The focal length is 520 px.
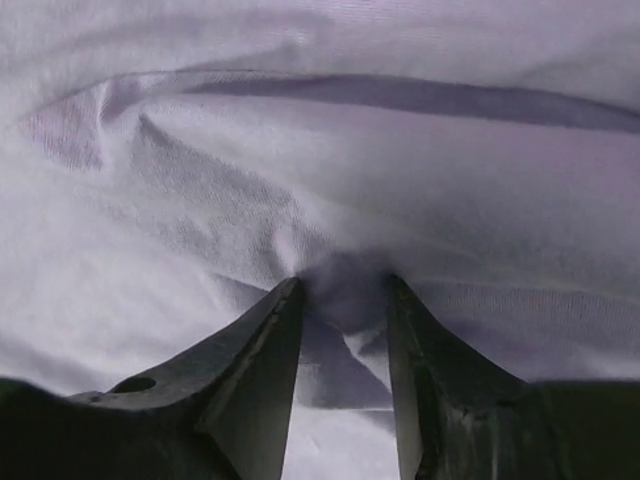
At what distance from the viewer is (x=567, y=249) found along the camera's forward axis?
12.5cm

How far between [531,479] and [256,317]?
3.24 inches

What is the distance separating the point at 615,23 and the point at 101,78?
136 mm

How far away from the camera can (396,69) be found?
123 millimetres

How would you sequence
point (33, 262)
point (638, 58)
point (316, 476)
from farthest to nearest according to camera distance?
1. point (316, 476)
2. point (33, 262)
3. point (638, 58)

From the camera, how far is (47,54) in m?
0.155

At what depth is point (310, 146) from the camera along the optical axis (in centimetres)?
13.5

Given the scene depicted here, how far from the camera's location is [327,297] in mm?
159

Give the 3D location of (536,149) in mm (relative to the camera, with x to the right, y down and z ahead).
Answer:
(52, -22, 119)

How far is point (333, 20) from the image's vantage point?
0.120 m

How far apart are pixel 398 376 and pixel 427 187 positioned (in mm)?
49

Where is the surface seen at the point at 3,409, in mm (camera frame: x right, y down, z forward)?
(-21, 11, 36)

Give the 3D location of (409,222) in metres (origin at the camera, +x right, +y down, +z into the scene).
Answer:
(0.024, -0.005, 0.139)

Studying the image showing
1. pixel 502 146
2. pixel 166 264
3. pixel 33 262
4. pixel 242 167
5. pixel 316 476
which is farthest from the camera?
pixel 316 476

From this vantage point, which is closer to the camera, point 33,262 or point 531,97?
point 531,97

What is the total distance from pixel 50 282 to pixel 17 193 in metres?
0.040

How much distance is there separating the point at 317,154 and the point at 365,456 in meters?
0.145

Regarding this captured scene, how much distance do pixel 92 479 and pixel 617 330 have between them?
5.35 inches

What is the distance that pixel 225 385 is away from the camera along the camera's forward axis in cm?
7.8

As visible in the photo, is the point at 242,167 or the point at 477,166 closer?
the point at 477,166

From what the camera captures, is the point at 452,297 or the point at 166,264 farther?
the point at 166,264

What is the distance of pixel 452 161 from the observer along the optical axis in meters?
0.126

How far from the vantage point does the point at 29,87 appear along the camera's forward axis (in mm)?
163
